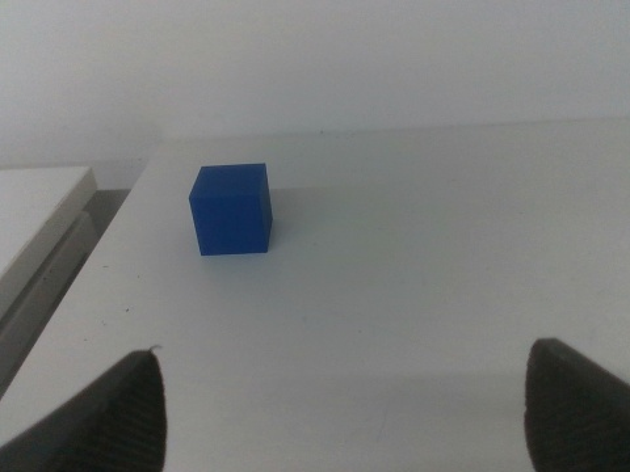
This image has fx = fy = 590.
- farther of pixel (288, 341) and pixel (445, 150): pixel (445, 150)
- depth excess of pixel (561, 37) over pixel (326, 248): 12 cm
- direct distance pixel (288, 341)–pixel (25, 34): 42 cm
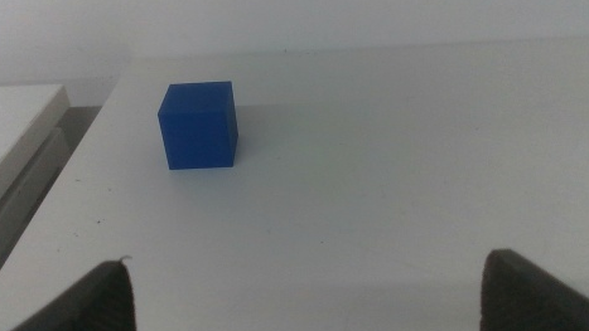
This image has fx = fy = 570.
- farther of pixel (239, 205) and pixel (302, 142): pixel (302, 142)
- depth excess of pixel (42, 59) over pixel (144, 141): 15 cm
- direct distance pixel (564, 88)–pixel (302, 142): 25 cm
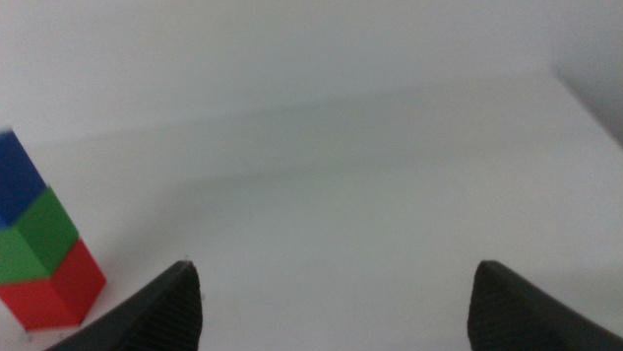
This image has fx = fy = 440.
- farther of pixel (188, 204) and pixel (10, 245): pixel (188, 204)
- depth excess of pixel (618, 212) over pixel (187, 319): 26 cm
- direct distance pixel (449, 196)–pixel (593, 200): 12 cm
